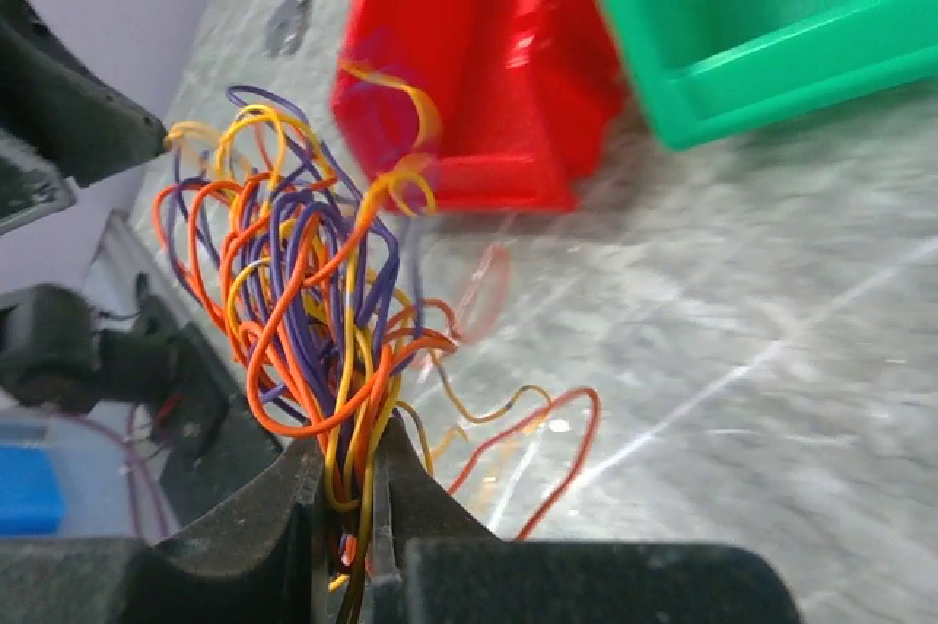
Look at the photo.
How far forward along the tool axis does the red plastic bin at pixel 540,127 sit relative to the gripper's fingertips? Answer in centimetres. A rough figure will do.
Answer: 14 cm forward.
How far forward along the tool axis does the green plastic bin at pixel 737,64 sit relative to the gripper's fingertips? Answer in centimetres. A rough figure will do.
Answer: 13 cm forward.
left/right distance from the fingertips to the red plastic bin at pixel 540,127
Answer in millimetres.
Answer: Roughly 67 mm to the right for the red plastic bin at pixel 540,127.
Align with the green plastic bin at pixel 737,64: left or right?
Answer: The answer is right.
